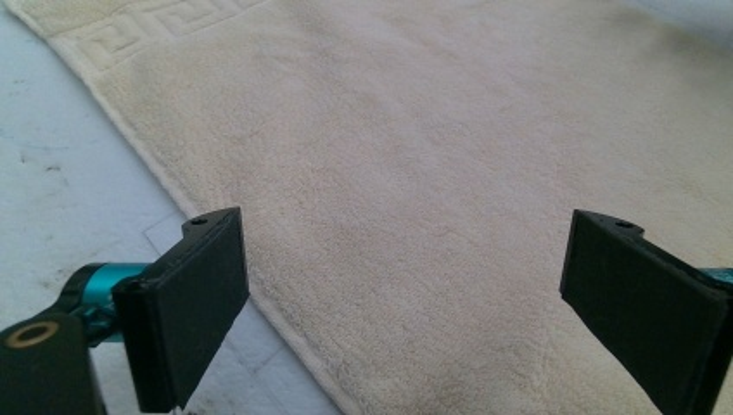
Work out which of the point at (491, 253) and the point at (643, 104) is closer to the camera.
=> the point at (491, 253)
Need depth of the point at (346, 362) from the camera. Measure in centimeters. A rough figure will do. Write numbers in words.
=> thirteen centimetres
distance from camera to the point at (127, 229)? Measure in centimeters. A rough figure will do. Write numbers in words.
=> fourteen centimetres
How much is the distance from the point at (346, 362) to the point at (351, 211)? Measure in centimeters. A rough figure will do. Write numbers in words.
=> six centimetres
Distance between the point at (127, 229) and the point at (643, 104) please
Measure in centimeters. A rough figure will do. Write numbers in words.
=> twenty-nine centimetres
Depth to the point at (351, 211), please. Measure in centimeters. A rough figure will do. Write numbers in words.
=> sixteen centimetres
